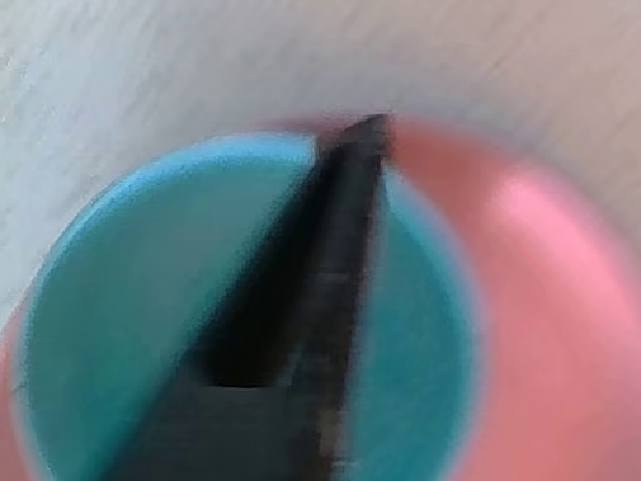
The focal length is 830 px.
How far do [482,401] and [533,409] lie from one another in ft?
0.057

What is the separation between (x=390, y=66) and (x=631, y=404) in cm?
13.9

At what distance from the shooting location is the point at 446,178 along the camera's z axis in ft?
0.864

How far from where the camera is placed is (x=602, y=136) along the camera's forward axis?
271 mm

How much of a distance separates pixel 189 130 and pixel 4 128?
5.8cm

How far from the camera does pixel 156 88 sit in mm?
281

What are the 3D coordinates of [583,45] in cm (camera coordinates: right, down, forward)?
(9.1, -6.8, 27.1)

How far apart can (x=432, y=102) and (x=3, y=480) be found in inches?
6.70

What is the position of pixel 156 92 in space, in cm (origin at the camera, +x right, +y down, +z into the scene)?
(-5.2, -4.9, 28.1)

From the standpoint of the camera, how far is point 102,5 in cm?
28.2

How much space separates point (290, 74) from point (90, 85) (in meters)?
0.064

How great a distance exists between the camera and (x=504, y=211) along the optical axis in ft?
0.859

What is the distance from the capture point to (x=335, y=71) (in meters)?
0.278

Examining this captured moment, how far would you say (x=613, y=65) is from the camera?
27.1 centimetres

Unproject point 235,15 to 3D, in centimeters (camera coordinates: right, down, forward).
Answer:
(-2.7, -7.5, 28.0)

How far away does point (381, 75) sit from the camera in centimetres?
27.7

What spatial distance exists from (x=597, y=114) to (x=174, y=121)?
142 millimetres

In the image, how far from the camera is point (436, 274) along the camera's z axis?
22.5 cm
